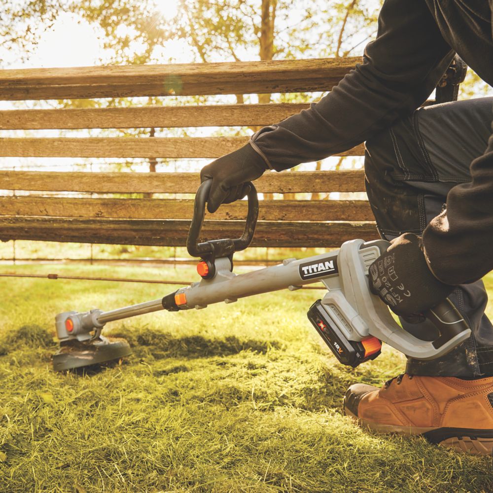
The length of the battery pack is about 11.7 cm.
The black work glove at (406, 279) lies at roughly 87.6 cm from the camera.
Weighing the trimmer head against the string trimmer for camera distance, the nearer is the string trimmer.
